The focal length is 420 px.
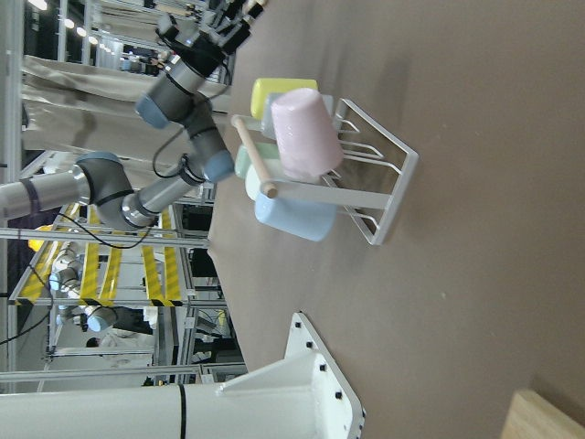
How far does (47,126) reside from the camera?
202.2 cm

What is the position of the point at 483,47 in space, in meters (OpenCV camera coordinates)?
(0.184, -0.166, 0.409)

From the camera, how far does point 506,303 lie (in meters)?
0.359

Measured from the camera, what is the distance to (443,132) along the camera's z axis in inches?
17.86

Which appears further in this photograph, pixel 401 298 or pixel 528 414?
pixel 401 298

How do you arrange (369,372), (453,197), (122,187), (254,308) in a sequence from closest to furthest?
(453,197) < (369,372) < (122,187) < (254,308)

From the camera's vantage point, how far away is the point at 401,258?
1.662 ft

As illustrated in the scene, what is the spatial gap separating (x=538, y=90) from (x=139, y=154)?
2.092m

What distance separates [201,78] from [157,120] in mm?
121

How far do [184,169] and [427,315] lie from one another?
1.866 ft

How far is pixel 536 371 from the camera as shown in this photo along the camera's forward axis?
328 mm

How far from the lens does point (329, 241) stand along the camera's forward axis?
2.284 ft

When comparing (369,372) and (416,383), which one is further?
(369,372)

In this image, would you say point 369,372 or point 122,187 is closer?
point 369,372

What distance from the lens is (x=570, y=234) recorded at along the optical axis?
0.311 meters

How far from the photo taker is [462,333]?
0.405 meters

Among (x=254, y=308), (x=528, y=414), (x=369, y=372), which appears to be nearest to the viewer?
(x=528, y=414)

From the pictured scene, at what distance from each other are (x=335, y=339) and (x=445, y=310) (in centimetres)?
25.7

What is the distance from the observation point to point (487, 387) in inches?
14.64

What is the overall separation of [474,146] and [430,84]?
113 millimetres

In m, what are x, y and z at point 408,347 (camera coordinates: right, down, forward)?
(0.130, 0.148, 0.482)

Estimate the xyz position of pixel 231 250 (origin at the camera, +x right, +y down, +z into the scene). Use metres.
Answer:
(-0.202, 0.104, 1.378)

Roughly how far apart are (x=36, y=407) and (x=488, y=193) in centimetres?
60.9
